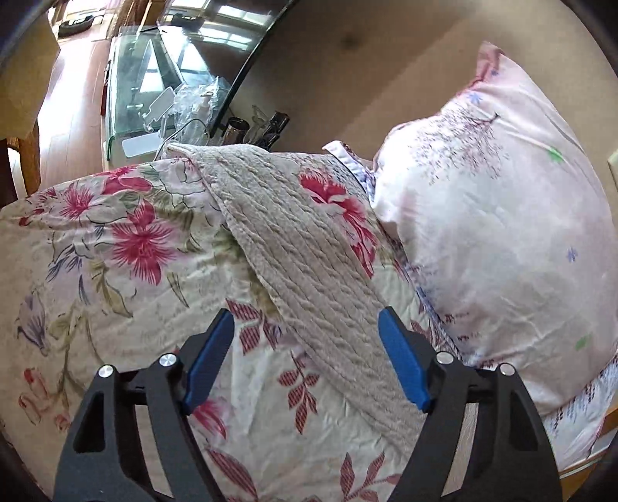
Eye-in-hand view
Question: Check whether the floral bedsheet at <128, 270> lies at a greater depth than the large pink flowered pillow at <502, 239>. (Y/N)
Answer: N

Question: Check whether the beige knitted garment at <293, 247> lies at a greater depth than the point at <372, 279>. (Y/N)
Answer: N

Question: Check whether the point at <156, 311> lies at a greater depth than the point at <410, 440>. (Y/N)
Answer: N

